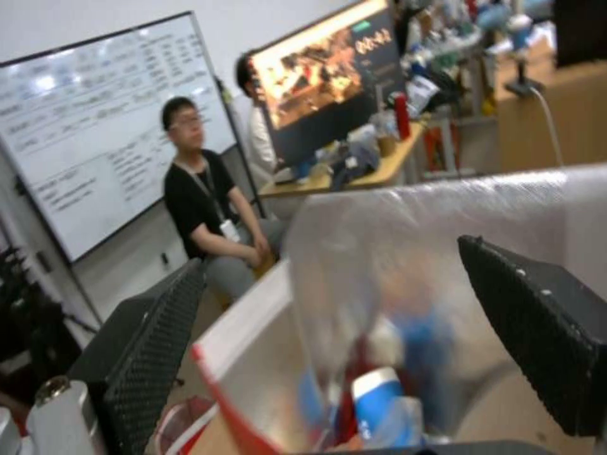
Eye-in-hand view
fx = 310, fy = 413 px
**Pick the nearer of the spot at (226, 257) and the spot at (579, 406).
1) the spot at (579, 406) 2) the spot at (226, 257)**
1)

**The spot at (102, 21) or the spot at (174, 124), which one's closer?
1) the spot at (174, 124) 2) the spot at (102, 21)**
1)

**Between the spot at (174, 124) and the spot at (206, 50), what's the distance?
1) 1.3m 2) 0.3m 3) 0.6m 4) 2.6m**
1)

